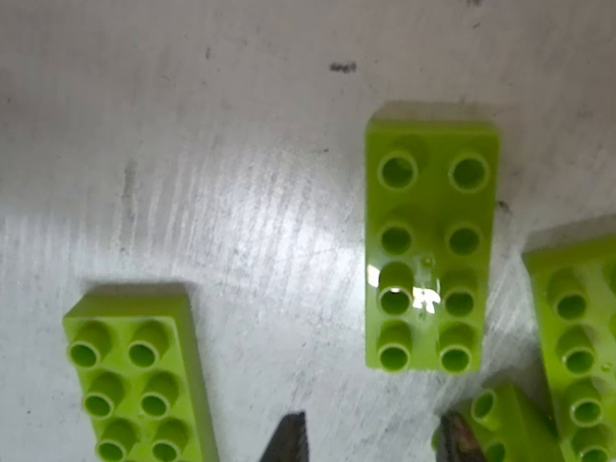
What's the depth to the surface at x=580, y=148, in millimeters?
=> Looks like 116 millimeters.
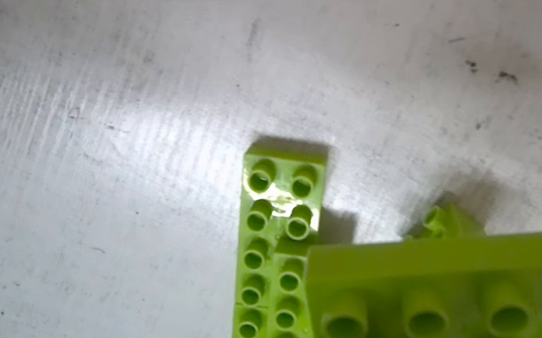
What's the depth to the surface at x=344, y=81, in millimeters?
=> Looks like 164 millimeters.
